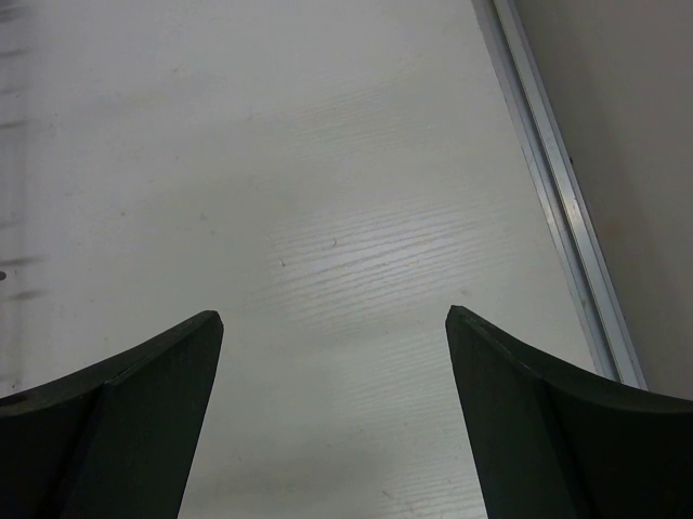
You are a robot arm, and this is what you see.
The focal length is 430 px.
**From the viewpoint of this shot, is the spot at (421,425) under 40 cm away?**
Yes.

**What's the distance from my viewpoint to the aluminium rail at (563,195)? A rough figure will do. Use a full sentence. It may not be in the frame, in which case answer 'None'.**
From the viewpoint of this photo, the aluminium rail at (563,195) is 30 cm away.

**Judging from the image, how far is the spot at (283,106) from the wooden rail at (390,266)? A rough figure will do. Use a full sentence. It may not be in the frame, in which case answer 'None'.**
None

